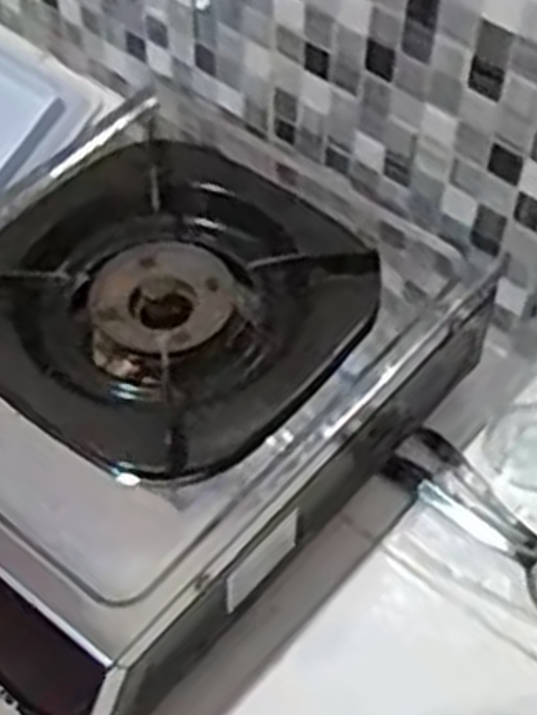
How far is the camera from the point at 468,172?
75.0cm

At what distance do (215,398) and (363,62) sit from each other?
0.246 metres

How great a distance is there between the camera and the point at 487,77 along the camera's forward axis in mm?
692

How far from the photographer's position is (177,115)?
89.1 cm

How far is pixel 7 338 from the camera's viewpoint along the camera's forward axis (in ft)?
2.163

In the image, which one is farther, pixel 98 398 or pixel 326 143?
pixel 326 143

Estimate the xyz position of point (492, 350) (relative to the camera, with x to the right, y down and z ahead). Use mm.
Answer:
(147, -4, 772)

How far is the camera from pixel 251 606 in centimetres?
66.5

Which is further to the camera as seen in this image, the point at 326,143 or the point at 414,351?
the point at 326,143

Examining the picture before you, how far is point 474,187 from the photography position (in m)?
0.753

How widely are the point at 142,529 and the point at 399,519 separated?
0.176 m

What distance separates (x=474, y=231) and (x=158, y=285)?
221 millimetres

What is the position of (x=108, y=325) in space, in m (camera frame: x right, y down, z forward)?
(-0.094, -0.019, 0.683)

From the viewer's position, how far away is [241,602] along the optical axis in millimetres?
635

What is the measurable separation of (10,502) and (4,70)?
423mm

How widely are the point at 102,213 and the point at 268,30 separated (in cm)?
19.6

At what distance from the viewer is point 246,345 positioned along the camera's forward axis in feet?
2.200

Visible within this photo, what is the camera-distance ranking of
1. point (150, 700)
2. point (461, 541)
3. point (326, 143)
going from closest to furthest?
1. point (150, 700)
2. point (461, 541)
3. point (326, 143)

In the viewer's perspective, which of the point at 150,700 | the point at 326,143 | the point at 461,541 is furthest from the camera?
the point at 326,143

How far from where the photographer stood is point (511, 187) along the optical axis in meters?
0.733

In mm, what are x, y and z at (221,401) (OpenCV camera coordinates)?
(-26, 25, 655)

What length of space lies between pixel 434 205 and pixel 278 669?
325 millimetres

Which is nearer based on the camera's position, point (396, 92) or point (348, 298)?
point (348, 298)
